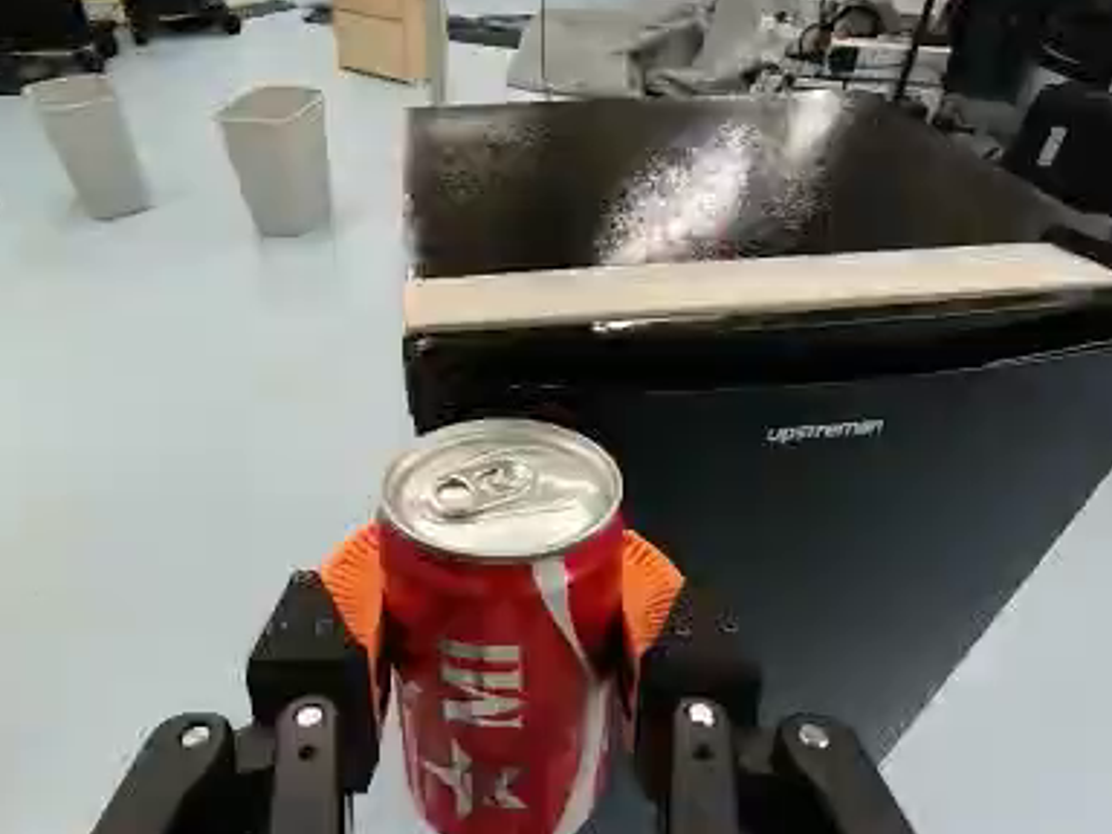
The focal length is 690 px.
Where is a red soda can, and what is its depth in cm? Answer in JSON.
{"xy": [514, 734], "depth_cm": 16.4}
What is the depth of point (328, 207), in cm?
233.6
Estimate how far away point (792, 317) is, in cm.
38.9
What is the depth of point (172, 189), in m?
2.556
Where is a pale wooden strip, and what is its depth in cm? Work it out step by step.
Location: (988, 270)
Opposite edges: (405, 306), (1105, 267)
Apparent size = sqrt((1105 - 405)**2 + (306 - 267)**2) = 701 px
True size ~ 42.6 cm
Distance from the camera = focal length * true size / apparent size = 690 * 42.6 / 701 = 41.9 cm
